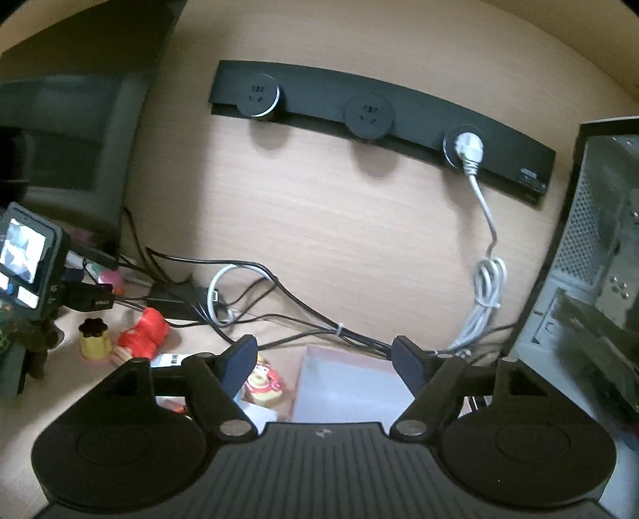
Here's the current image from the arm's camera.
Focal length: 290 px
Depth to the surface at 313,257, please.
about 414 mm
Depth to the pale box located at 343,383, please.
about 337 mm
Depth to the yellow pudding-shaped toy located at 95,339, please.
about 259 mm
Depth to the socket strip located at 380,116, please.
about 309 mm
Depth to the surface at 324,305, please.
about 431 mm
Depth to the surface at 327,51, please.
about 319 mm
